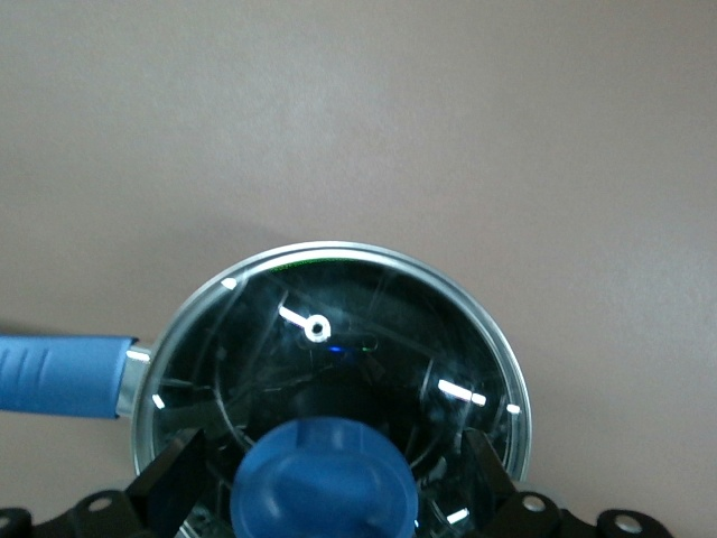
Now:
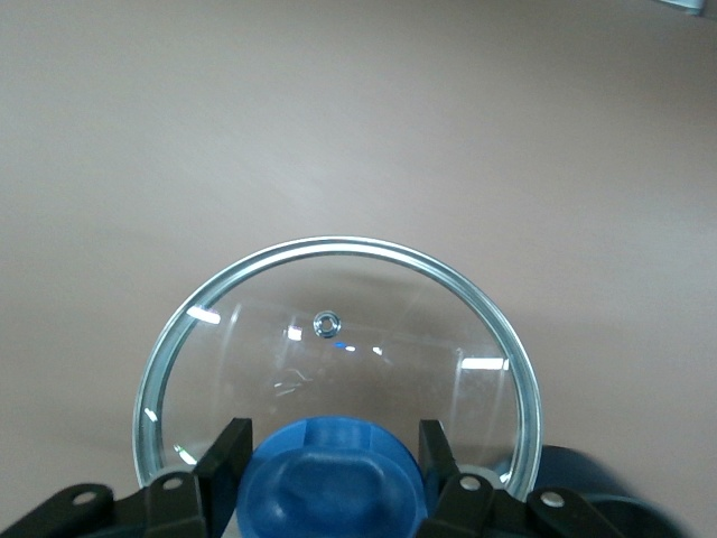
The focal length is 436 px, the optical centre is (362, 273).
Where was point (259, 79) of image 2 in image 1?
out of view
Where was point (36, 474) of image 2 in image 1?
out of view
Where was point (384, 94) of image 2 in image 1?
out of view
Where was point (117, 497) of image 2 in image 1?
on the gripper
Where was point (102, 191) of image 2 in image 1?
out of view
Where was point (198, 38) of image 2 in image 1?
out of view
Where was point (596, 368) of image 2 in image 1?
[443, 154]
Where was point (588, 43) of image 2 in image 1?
out of view
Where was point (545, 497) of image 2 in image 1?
on the gripper
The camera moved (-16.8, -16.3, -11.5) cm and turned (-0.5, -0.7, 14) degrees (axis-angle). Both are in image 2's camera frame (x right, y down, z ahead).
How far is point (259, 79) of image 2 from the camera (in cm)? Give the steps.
Same point in image 1: out of view, so can't triangulate
Depth ≈ 32.9 cm
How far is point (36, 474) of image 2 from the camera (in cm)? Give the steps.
Same point in image 1: out of view, so can't triangulate
Depth ≈ 35.8 cm
